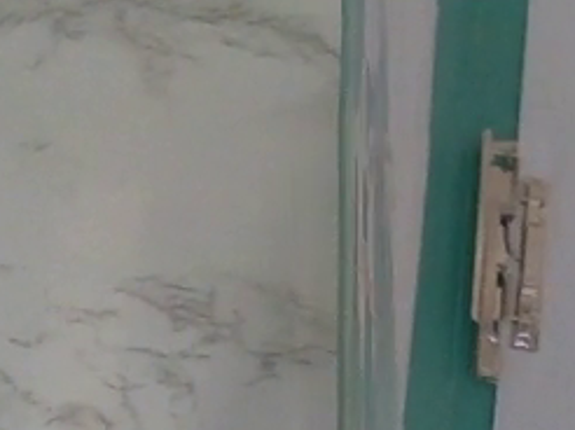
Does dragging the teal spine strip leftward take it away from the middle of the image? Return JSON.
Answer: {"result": "no"}
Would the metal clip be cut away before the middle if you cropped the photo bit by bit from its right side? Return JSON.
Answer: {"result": "yes"}
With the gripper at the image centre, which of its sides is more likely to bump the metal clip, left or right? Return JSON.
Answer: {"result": "right"}
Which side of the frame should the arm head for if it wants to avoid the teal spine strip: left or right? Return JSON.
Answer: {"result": "left"}
